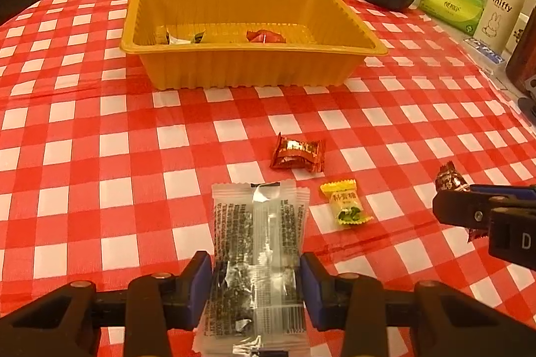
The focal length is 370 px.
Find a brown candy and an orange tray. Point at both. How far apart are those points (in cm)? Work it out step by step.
Brown candy: at (292, 155), depth ≈ 31.5 cm
Orange tray: at (212, 5), depth ≈ 47.6 cm
Difference in the image plane ≈ 23.4 cm
Depth difference = 47.6 − 31.5 = 16.1 cm
Total distance = √(difference in the image plane² + depth difference²) = √(23.4² + 16.1²) = 28.4 cm
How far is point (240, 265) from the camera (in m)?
0.15
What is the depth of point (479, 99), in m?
0.46
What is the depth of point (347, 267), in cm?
26.3
